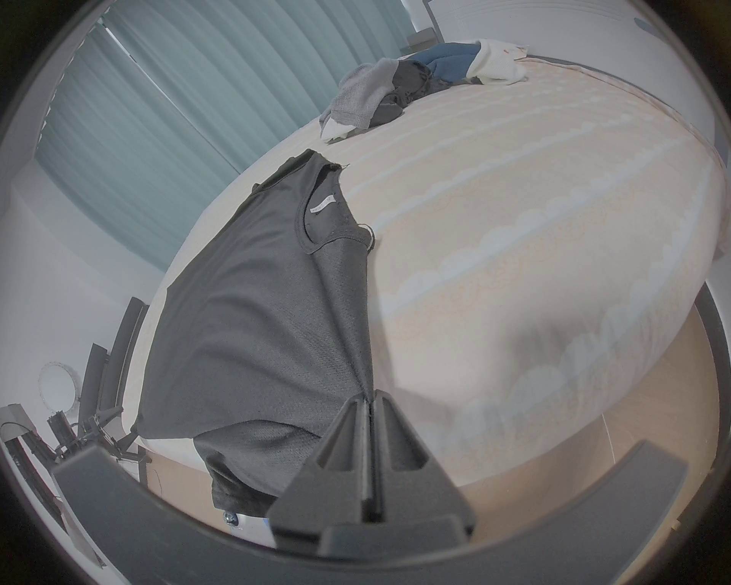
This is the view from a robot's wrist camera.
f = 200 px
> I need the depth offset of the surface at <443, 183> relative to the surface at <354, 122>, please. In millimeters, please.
approximately -139 mm
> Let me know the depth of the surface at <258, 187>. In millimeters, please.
approximately 344 mm
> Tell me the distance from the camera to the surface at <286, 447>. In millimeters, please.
approximately 91 mm
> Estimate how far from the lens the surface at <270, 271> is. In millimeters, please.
approximately 182 mm
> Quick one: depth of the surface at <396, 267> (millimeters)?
approximately 126 mm
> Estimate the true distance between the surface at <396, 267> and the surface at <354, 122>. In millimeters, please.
approximately 330 mm
